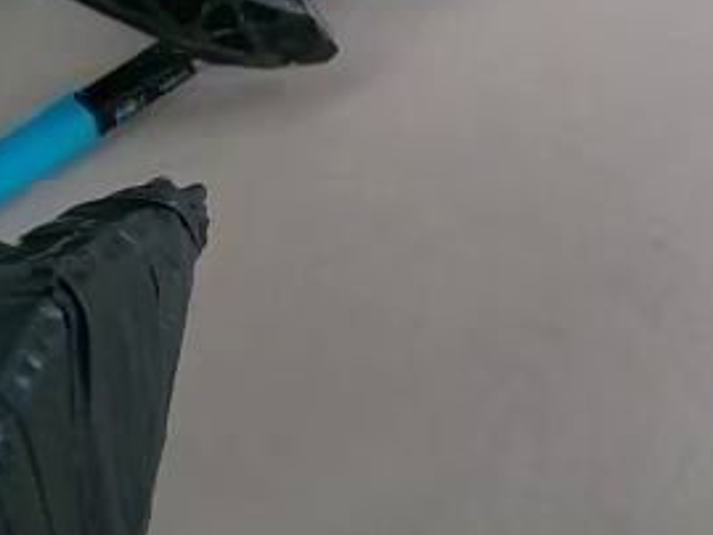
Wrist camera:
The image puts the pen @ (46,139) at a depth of 22.4 cm.
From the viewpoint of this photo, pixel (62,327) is 7.3 cm away.
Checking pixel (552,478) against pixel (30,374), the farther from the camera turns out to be pixel (552,478).
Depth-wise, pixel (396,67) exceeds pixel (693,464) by 6.1 cm.
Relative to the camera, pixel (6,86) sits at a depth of 24.6 cm.
